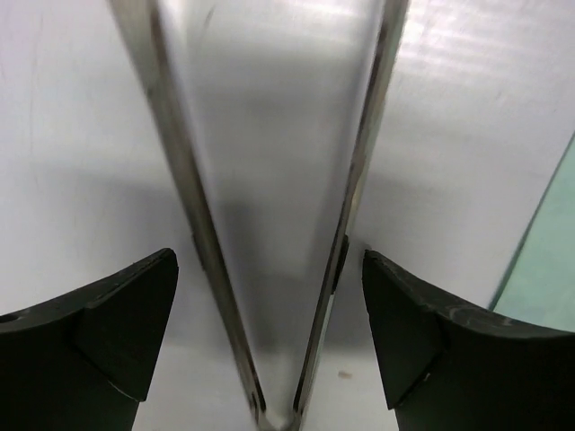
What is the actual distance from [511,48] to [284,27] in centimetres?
7.5

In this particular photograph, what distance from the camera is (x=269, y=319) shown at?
16.7cm

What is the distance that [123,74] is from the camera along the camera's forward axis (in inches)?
5.09

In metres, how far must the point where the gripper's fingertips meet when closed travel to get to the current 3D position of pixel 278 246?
0.007

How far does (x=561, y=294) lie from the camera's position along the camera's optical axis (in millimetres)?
147

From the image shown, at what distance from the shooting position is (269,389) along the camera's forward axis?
18.5cm

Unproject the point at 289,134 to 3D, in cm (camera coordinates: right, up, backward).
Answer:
(0.3, 3.2, -13.2)

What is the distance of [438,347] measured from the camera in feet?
0.25

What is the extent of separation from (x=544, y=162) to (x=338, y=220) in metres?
0.08

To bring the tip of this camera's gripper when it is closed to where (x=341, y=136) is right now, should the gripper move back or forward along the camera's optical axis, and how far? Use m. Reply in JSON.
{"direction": "back", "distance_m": 0.019}

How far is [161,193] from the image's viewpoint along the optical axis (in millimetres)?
147

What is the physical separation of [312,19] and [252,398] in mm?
181

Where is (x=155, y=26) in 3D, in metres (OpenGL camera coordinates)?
(-0.044, 0.067, -0.122)

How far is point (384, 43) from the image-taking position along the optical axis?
11.7cm

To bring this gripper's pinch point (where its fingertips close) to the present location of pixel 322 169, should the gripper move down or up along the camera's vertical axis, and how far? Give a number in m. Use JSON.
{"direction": "up", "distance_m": 0.036}

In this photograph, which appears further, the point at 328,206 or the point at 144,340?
the point at 328,206

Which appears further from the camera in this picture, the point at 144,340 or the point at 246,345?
the point at 246,345

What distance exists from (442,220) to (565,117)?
0.175 feet

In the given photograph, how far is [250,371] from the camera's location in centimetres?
18.2

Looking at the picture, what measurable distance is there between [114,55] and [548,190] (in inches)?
6.64

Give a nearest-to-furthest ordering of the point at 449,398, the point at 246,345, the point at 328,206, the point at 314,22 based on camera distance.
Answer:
the point at 449,398
the point at 314,22
the point at 328,206
the point at 246,345

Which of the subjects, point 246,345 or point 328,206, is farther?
point 246,345

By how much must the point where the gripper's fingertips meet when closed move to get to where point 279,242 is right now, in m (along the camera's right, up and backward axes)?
(0.005, 0.007, -0.001)

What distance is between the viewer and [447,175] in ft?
0.43

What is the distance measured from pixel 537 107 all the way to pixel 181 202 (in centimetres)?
13.7

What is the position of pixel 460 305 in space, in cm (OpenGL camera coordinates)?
(4.4, -2.1, -8.6)

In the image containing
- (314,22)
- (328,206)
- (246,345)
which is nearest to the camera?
(314,22)
